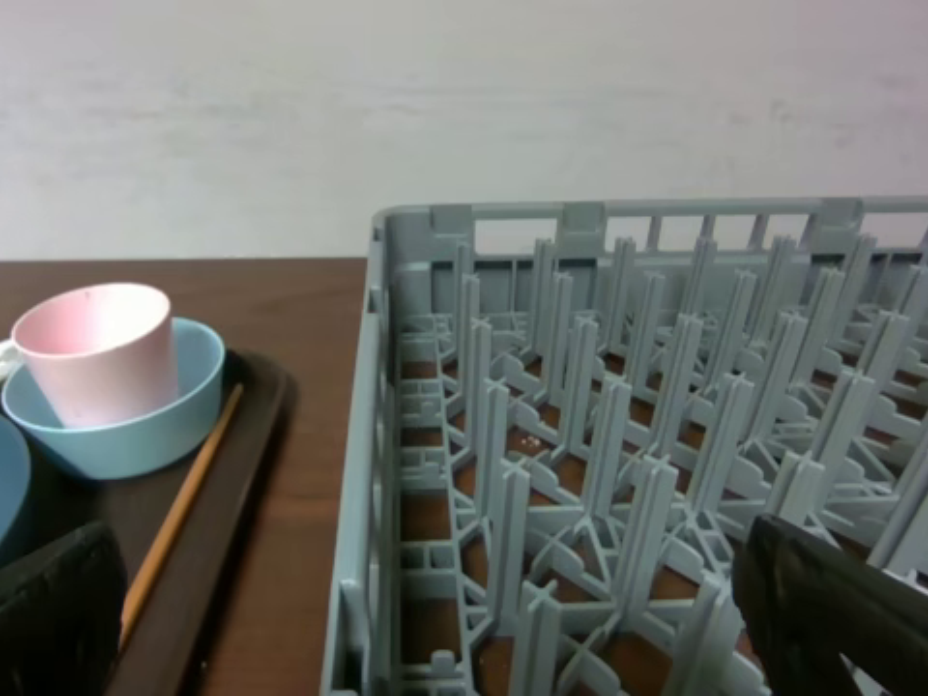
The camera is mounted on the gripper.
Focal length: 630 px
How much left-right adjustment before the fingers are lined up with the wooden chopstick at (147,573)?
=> 13 centimetres left.
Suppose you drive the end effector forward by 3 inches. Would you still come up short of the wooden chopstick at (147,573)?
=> yes
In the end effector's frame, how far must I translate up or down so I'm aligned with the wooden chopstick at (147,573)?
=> 14 centimetres down.
